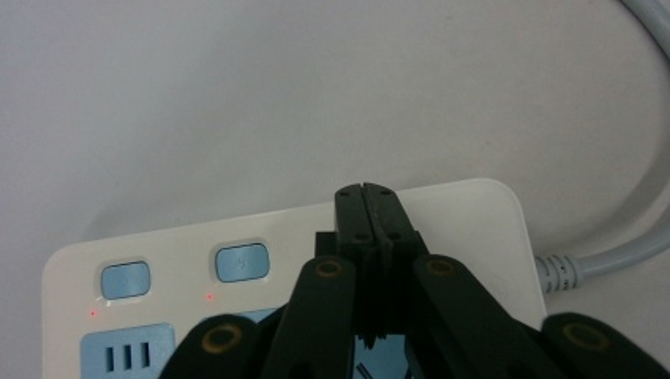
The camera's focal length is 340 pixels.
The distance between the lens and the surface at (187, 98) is one hundred fifty-eight millimetres.
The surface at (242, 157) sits one hundred fifty millimetres from the camera.
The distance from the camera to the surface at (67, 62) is one hundred sixty-seven millimetres.
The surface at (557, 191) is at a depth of one hundred thirty-five millimetres.
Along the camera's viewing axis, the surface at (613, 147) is one hundred thirty-five millimetres out.
